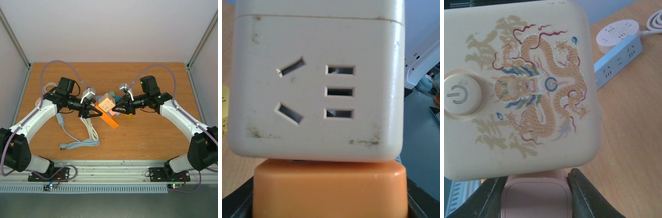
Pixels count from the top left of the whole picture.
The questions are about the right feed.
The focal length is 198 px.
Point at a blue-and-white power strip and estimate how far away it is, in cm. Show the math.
Pixel: (617, 63)
Edge pixels: (608, 51), (623, 68)
Size in the image = √((623 - 608)² + (68 - 51)²) = 23 px
True size ≈ 4.8 cm
Depth = focal length · true size / size in the image = 198 · 4.8 / 23 = 41.3 cm
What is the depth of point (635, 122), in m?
0.344
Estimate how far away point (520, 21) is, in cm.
6.1
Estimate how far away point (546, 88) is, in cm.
6.2
